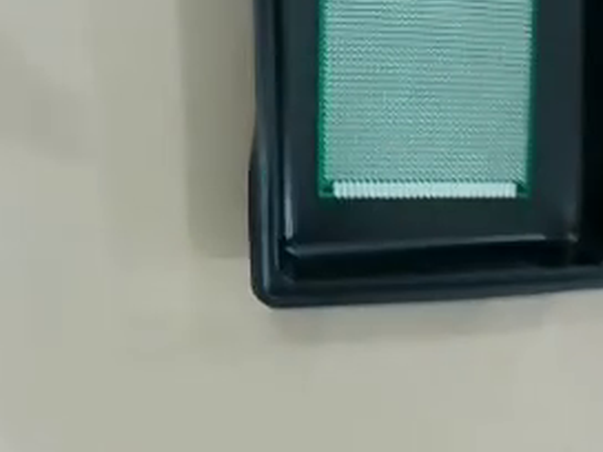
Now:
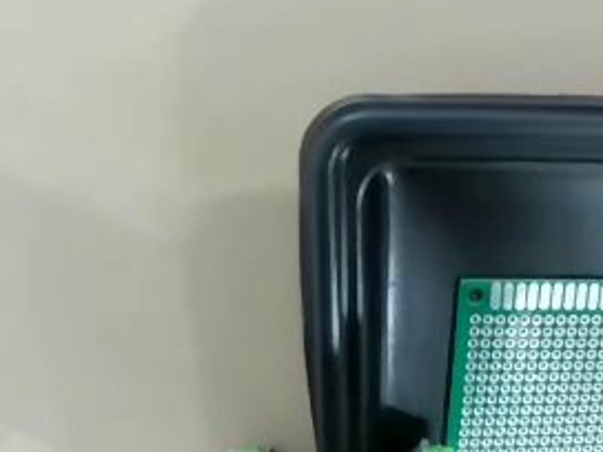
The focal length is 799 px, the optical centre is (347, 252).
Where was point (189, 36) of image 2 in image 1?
out of view
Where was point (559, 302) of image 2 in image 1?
out of view
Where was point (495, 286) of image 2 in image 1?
out of view
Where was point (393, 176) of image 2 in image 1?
out of view
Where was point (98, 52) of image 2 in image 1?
out of view
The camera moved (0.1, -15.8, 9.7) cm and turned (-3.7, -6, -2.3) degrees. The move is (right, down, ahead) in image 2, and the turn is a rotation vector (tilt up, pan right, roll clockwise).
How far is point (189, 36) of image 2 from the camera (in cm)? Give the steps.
In image 1: out of view, so can't triangulate
Depth ~ 13.7 cm
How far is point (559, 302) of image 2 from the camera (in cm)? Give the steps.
In image 1: out of view, so can't triangulate
Depth ~ 15.4 cm
